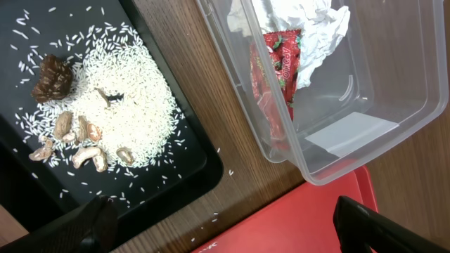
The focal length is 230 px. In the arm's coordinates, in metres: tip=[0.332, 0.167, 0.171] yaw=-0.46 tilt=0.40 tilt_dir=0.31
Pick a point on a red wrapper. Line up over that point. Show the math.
Red wrapper: pixel (282, 41)
Going straight down, the gripper lands at: (180, 129)
Offset right in the picture ≈ 0.111 m
Offset up in the picture ≈ 0.100 m
Picture right, in the arm's axes = (cos(yaw), sin(yaw)) = (cos(-0.46), sin(-0.46)) = (0.896, -0.444)
Picture up, in the arm's axes = (-sin(yaw), cos(yaw)) = (0.444, 0.896)
Move = offset right × picture right + offset up × picture up = 0.111 × (0.896, -0.444) + 0.100 × (0.444, 0.896) = (0.144, 0.040) m
New position = tip + move = (0.332, 0.167) + (0.144, 0.040) = (0.476, 0.207) m
Distance to move = √(0.144² + 0.040²) = 0.149 m
Lined up before moving (within 0.02 m)? 0.149 ≥ 0.02, so no
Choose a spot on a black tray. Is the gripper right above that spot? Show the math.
Black tray: pixel (166, 196)
Going straight down, the gripper lands at: (180, 129)
Offset right in the picture ≈ -0.019 m
Offset up in the picture ≈ -0.082 m
Picture right, in the arm's axes = (cos(yaw), sin(yaw)) = (cos(-0.46), sin(-0.46)) = (0.896, -0.444)
Picture up, in the arm's axes = (-sin(yaw), cos(yaw)) = (0.444, 0.896)
Move = offset right × picture right + offset up × picture up = -0.019 × (0.896, -0.444) + (-0.082) × (0.444, 0.896) = (-0.053, -0.065) m
New position = tip + move = (0.332, 0.167) + (-0.053, -0.065) = (0.279, 0.102) m
Distance to move = √((-0.053)² + (-0.065)²) = 0.084 m
Lined up (within 0.02 m)? 0.084 ≥ 0.02, so no
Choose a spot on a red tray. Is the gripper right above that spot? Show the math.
Red tray: pixel (291, 227)
Going straight down, the gripper lands at: (180, 129)
Offset right in the picture ≈ 0.162 m
Offset up in the picture ≈ -0.161 m
Picture right, in the arm's axes = (cos(yaw), sin(yaw)) = (cos(-0.46), sin(-0.46)) = (0.896, -0.444)
Picture up, in the arm's axes = (-sin(yaw), cos(yaw)) = (0.444, 0.896)
Move = offset right × picture right + offset up × picture up = 0.162 × (0.896, -0.444) + (-0.161) × (0.444, 0.896) = (0.074, -0.216) m
New position = tip + move = (0.332, 0.167) + (0.074, -0.216) = (0.406, -0.049) m
Distance to move = √(0.074² + (-0.216)²) = 0.228 m
Lined up (within 0.02 m)? 0.228 ≥ 0.02, so no
